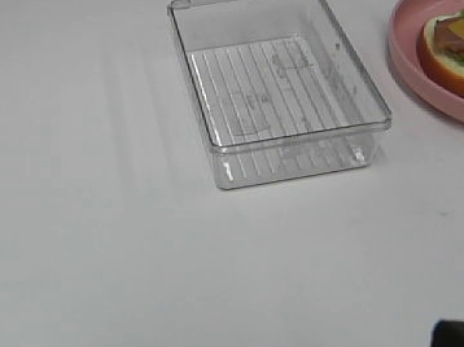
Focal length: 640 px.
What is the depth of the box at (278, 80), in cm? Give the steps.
Actual size ≈ 13.5 cm
Endpoints: (193, 101), (359, 62)
Size in pixels = √((359 - 193)² + (101 - 62)²) = 171 px
Distance from the camera = focal length · actual size / size in pixels = 640 · 13.5 / 171 = 50.5 cm
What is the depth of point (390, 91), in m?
0.548
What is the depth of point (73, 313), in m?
0.409
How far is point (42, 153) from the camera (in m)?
0.504
